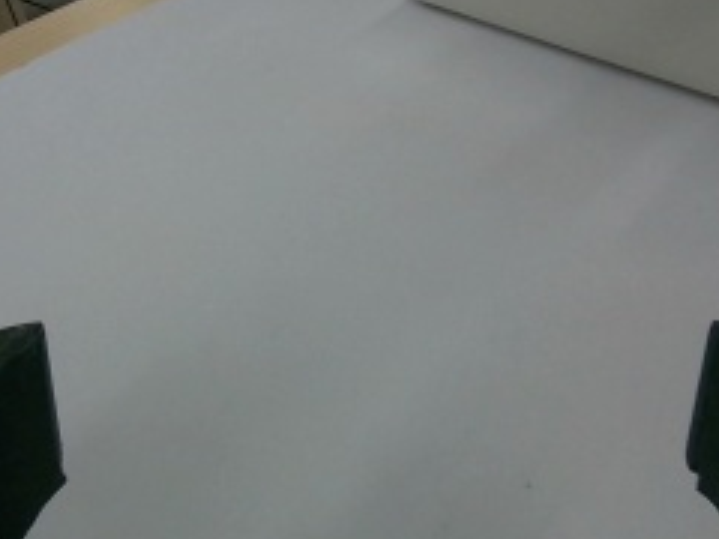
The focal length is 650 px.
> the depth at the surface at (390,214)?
28.2cm
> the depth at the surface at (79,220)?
28.1cm
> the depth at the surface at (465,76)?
35.9cm
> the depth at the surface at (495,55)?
37.4cm
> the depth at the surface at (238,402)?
21.5cm
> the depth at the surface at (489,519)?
18.8cm
